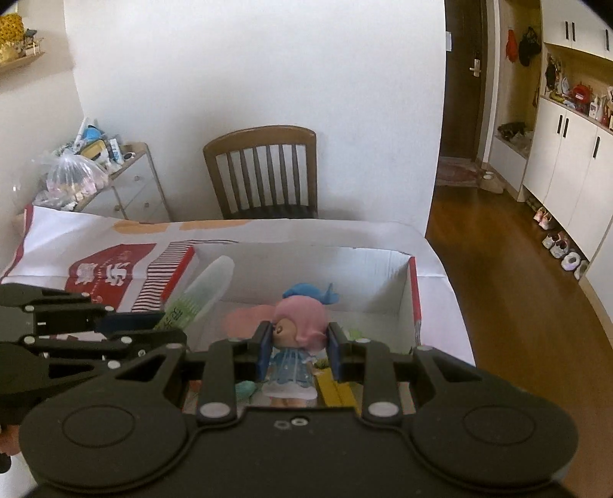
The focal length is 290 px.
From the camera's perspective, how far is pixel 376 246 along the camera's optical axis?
0.48m

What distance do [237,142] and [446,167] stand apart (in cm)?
213.9

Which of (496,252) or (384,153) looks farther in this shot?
(496,252)

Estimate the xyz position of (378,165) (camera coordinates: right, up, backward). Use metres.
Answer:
(0.326, 0.405, -1.124)

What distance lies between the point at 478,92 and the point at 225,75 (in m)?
2.47

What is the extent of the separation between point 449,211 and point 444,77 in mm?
1217

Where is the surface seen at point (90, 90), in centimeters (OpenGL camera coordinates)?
(-99.2, 81.1, -88.1)

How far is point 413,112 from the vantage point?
94.9cm

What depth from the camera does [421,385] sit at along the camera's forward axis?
7.5 centimetres

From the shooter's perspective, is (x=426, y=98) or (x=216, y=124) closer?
(x=426, y=98)

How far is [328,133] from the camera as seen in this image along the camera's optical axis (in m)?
1.05

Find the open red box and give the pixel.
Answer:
[417, 303]

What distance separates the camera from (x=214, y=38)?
792mm

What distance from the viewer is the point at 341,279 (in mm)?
349

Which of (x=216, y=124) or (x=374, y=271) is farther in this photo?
(x=216, y=124)

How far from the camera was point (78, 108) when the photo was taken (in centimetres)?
90.9

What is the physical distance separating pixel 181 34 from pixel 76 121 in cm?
65.7

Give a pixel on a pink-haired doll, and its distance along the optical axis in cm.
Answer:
(297, 337), 13.0 cm

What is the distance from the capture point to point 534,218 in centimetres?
169.0
